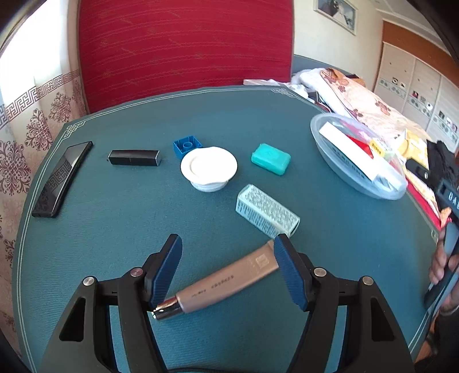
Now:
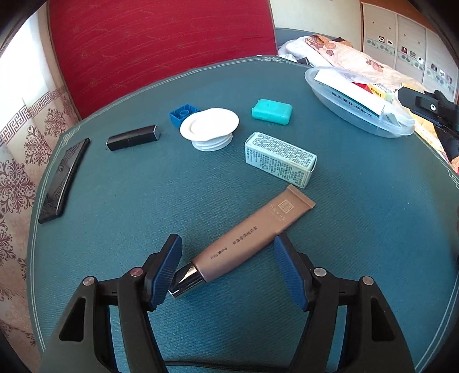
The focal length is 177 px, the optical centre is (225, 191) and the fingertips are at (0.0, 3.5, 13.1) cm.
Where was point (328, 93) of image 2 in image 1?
[328, 149]
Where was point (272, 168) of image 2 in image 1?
[258, 223]
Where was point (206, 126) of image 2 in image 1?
[206, 169]
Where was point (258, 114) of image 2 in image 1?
[257, 160]
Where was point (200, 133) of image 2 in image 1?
[198, 175]
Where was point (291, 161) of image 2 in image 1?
[276, 222]
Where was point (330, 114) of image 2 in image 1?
[326, 168]
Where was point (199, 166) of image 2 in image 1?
[193, 206]
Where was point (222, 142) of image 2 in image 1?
[218, 186]
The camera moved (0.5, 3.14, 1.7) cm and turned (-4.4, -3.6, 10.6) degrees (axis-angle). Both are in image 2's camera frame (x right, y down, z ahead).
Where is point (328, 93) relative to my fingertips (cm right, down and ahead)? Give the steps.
Same point in image 1: (328, 149)
Lens distortion: too large to triangulate
Depth by eye ≈ 19.1 cm
Right of the camera ≈ 14.6 cm
Down from the camera ≈ -13.9 cm
From the fingertips = (right, down, depth) - fingertips = (14.6, -13.9, 19.1) - (0.0, 3.5, 13.1) = (14.6, -17.4, 6.0) cm
Between the fingers? no
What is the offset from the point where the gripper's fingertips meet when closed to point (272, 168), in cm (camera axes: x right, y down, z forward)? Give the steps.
Same point in image 1: (258, 223)
Lens distortion: small
Corrected for the turn = (258, 223) rotated by (4.4, 3.6, -10.6) degrees = (273, 202)
Disparity in y = 202 - 168 = 34 px
Pixels from centre = 202 - 191 = 11 px
Depth = (focal length * move down - pixels from centre * move ahead) / disparity = (177 * 3.14 - 11 * 1.7) / 34 = (555.78 - 18.7) / 34 = 537.08 / 34 = 15.8 cm
Right of the camera = (x - centre x) * depth / focal length = (272 - 225) * 15.8 / 177 = 4.2 cm
Down from the camera = (y - centre y) * depth / focal length = (168 - 191) * 15.8 / 177 = -2.1 cm
From the fingertips = (right, down, depth) - fingertips = (4.2, -2.1, 15.8) - (0.0, 3.5, 13.1) = (4.2, -5.6, 2.7) cm
Between the fingers? no
